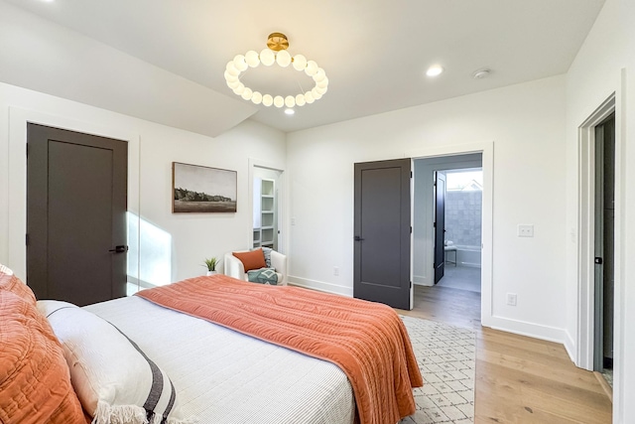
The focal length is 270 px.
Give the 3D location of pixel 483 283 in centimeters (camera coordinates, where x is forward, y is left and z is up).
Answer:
(316, -192, -82)

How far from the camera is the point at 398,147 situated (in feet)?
12.3

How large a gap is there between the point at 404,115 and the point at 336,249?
7.14 ft

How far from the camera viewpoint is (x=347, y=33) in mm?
2119

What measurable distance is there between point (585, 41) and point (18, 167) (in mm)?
4660

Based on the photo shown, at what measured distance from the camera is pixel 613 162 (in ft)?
7.17

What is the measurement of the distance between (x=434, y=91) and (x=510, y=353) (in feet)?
9.23

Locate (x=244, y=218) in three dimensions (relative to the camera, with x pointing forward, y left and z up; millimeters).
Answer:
(4133, 1102, -105)

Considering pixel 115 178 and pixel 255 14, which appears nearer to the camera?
pixel 255 14

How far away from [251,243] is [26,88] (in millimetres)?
2837

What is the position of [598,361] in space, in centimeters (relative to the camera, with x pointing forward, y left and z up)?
(222, -228, -121)

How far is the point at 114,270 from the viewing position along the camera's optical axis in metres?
2.85

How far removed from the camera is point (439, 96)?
3307 mm

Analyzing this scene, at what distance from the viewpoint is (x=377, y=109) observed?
3.75m

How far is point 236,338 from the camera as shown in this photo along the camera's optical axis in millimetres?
1358

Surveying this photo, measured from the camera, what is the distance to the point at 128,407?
709mm

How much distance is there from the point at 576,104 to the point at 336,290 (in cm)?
351

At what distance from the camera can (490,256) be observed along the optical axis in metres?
3.11

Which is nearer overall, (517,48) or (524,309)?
(517,48)

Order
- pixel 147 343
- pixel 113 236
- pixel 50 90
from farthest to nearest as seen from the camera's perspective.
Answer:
pixel 113 236, pixel 50 90, pixel 147 343

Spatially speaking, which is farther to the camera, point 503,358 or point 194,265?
point 194,265

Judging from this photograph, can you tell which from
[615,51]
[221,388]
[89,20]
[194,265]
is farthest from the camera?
[194,265]

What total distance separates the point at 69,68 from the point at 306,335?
2.85 meters
